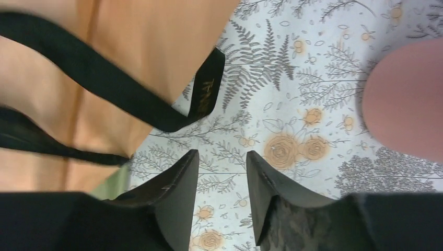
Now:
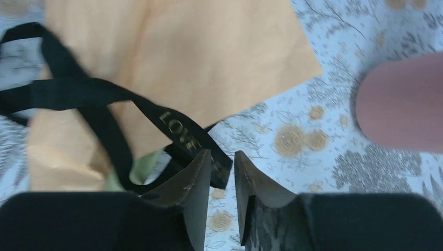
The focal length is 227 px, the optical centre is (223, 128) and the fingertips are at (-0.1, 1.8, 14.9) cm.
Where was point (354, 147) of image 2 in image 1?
[362, 151]
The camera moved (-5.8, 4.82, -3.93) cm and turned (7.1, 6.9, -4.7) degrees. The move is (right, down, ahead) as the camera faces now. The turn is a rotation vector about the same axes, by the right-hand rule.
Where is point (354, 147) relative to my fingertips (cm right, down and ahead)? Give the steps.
Match in image 1: (362, 151)
Lens distortion: small
With the camera's turn undone = (362, 151) rotated by (-7.1, -6.9, 4.7) degrees = (326, 187)
Disparity in y = 187 − 147 = 40 px
Pixels from centre = 187 − 128 = 59 px
Depth = (focal length × move down − pixels from centre × move ahead) ÷ disparity = (227 × 4.82 − 59 × (-3.93)) ÷ 40 = (1094.14 − (-231.87)) ÷ 40 = 1326.01 ÷ 40 = 33.2 cm
Right of the camera ≈ 19.3 cm
Down from the camera ≈ 2.8 cm
From the fingertips = (right, down, depth) − fingertips = (19.3, 2.8, 33.2) − (-0.1, 1.8, 14.9) = (19.4, 1.0, 18.3) cm
Between the fingers? no
